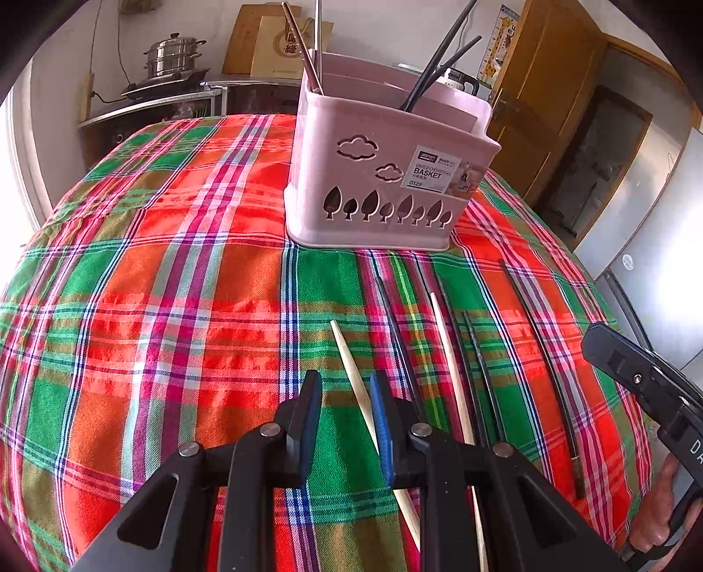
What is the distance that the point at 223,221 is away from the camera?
18.6 centimetres

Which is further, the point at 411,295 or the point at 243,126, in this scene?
the point at 243,126

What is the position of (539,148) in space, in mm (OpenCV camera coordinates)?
(1151, -960, 1100)

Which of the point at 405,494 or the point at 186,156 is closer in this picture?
the point at 405,494

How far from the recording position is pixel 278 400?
0.125 metres

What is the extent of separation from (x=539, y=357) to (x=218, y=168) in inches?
14.18

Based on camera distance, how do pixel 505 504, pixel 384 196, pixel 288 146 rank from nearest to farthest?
1. pixel 505 504
2. pixel 384 196
3. pixel 288 146

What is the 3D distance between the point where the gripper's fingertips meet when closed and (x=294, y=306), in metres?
0.056

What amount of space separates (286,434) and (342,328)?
87mm

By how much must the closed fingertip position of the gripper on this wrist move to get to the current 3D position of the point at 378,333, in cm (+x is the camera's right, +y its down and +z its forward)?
(1.9, -1.9, 3.2)

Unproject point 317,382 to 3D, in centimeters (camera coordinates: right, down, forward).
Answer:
(-1.3, 3.2, 11.3)

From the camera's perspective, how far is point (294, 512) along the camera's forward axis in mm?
94

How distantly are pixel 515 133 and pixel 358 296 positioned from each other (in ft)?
4.992

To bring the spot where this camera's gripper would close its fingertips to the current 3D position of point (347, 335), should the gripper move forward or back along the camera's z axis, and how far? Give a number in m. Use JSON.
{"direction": "forward", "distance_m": 0.026}

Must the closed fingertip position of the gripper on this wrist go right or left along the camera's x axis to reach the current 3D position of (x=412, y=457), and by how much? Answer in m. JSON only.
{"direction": "right", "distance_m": 0.019}

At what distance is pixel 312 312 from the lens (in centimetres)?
16.0

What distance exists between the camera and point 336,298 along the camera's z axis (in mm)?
169

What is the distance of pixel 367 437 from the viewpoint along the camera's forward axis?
0.123 m

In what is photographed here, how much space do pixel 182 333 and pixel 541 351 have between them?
262 millimetres

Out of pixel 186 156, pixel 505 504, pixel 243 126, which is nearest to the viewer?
pixel 505 504

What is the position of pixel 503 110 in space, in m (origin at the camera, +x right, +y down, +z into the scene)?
(0.756, -0.957, 0.883)

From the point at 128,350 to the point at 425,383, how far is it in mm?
172

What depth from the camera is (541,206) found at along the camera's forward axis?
2.490m

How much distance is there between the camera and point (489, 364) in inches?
6.53

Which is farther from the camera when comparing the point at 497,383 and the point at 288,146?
the point at 288,146

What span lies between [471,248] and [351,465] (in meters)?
0.218

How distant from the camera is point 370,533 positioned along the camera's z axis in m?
0.092
